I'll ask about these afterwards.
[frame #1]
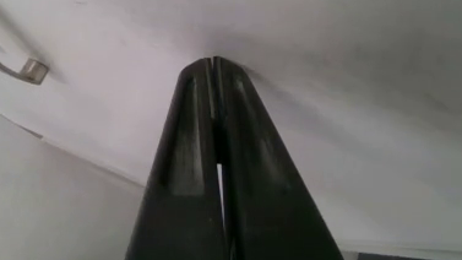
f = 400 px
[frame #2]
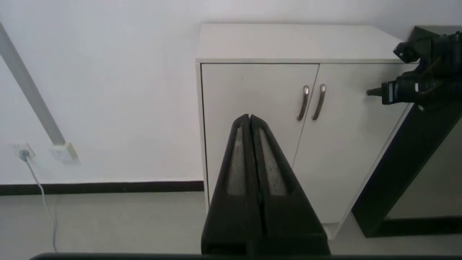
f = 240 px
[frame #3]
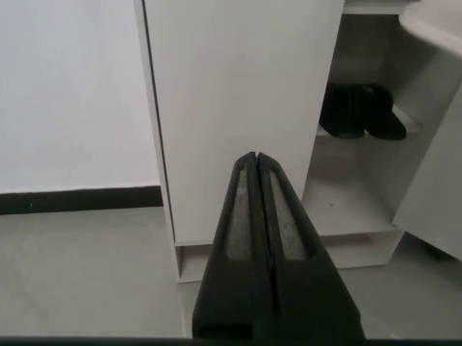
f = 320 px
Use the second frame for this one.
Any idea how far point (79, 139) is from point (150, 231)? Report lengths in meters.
Approximately 0.456 m
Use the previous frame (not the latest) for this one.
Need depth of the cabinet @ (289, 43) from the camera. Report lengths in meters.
Approximately 0.515 m
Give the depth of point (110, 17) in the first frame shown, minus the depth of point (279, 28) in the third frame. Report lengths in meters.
-0.192 m
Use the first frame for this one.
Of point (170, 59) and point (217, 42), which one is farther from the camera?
Point (170, 59)
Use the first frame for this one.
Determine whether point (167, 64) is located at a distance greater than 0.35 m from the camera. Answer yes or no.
No
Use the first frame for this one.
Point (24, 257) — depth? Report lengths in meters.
Approximately 0.884 m
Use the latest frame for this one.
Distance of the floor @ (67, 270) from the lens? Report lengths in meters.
Approximately 0.721 m
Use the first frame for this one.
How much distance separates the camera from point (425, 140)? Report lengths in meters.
Approximately 0.183 m
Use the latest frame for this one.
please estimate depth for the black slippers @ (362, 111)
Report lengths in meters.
Approximately 0.604 m
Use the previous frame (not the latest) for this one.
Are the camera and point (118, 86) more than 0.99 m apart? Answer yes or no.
No
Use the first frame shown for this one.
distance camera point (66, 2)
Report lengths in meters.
Approximately 0.188 m
